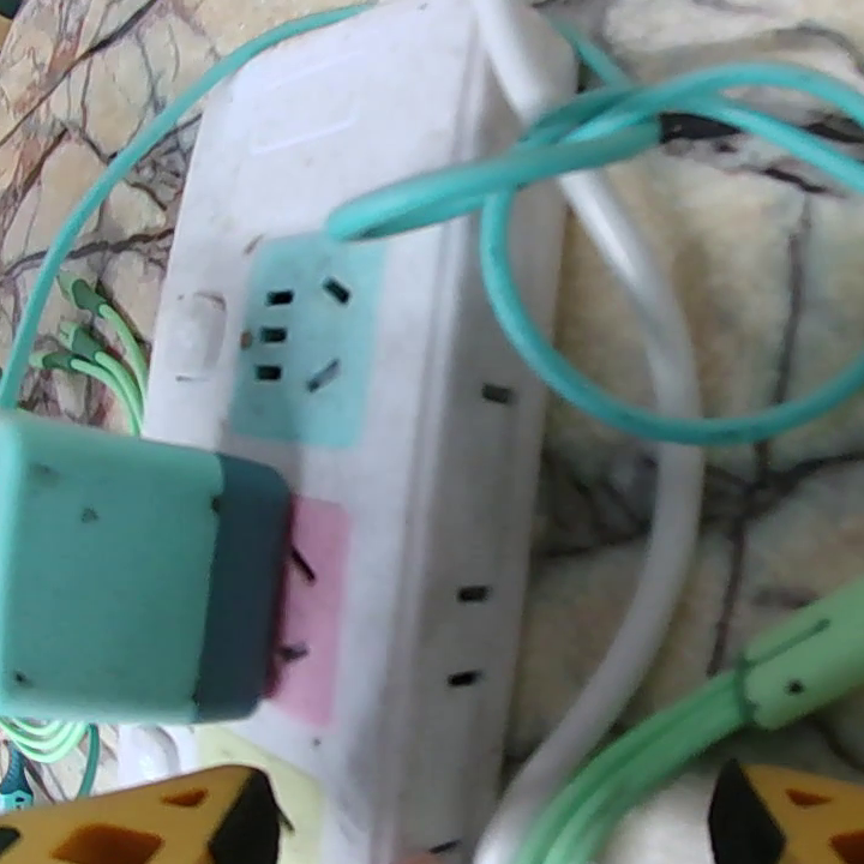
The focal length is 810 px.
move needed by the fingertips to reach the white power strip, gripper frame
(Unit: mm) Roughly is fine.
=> left: 5, up: 17, forward: 36
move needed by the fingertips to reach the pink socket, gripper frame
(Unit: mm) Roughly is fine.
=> left: 29, up: 2, forward: 26
